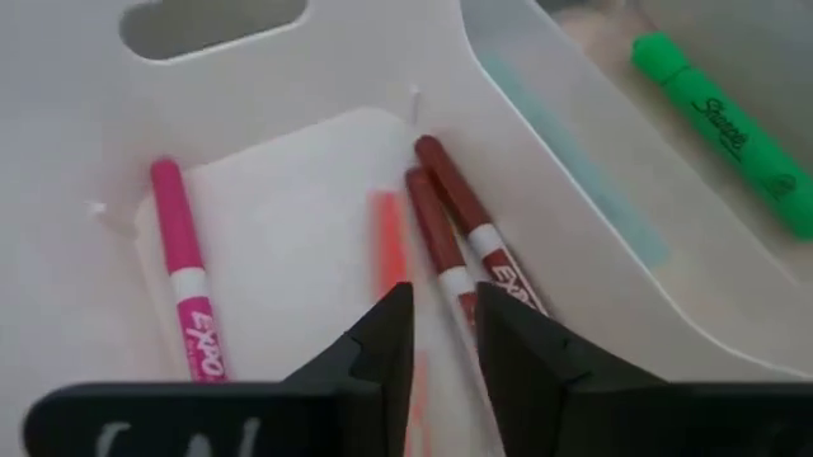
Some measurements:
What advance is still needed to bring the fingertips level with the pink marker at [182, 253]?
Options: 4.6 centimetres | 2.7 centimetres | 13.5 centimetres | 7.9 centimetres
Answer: 2.7 centimetres
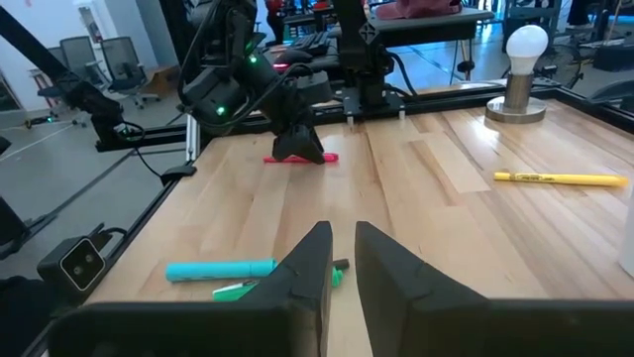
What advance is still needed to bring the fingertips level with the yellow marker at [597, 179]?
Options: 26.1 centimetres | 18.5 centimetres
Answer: 26.1 centimetres
